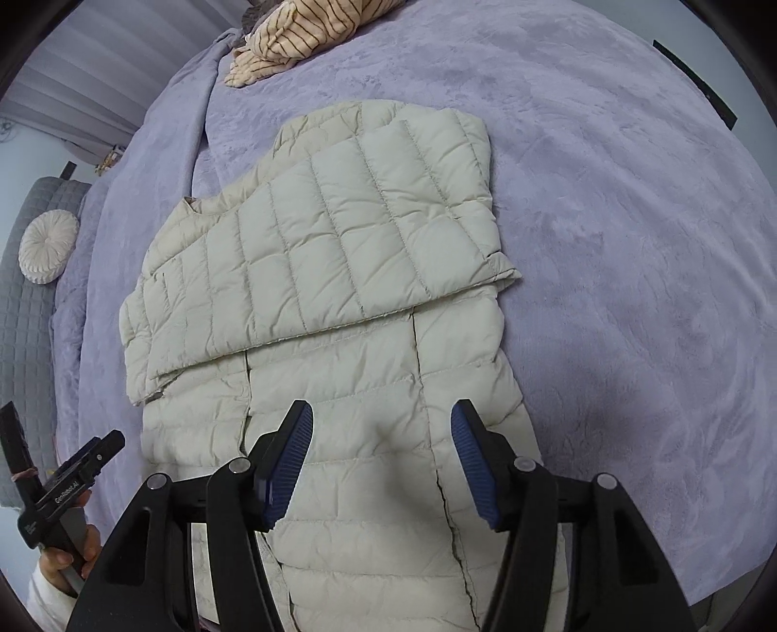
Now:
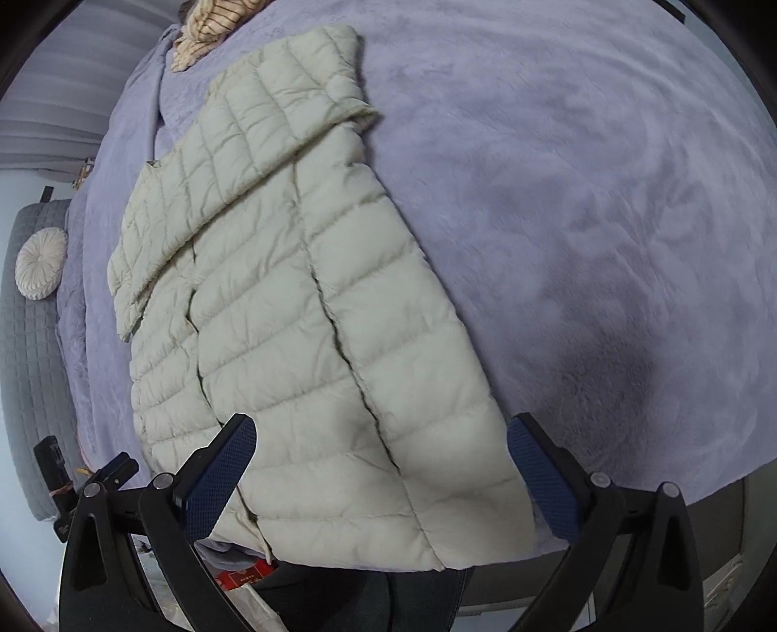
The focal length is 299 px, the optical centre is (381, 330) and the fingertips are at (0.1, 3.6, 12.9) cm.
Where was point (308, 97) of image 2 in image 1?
[430, 215]
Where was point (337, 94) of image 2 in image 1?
[479, 237]
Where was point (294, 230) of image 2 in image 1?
[419, 422]
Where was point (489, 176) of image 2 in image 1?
[617, 402]
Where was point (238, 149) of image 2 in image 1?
[331, 259]
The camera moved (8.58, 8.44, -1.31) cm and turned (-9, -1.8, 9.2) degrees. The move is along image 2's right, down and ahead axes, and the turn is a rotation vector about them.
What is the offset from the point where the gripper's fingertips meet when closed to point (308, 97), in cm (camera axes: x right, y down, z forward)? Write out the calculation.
In image 1: (430, 215)
Lens distortion: too large to triangulate
Estimated depth: about 18.1 cm
Right of the camera: about -5.8 cm
Down from the camera: about -18.7 cm
From the fingertips = (right, down, depth) - fingertips = (-5.8, -18.7, 18.1) - (0.1, 3.6, 12.9) = (-5.9, -22.3, 5.2) cm
If I closed now, would that point be between the fingertips? no
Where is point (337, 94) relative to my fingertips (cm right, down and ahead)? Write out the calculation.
In image 1: (479, 237)
Lens distortion: too large to triangulate
Estimated depth: about 16.7 cm
Right of the camera: about -3.2 cm
Down from the camera: about -17.3 cm
From the fingertips = (right, down, depth) - fingertips = (-3.2, -17.3, 16.7) - (0.1, 3.6, 12.9) = (-3.3, -20.9, 3.8) cm
If I closed now, would that point be between the fingertips? no
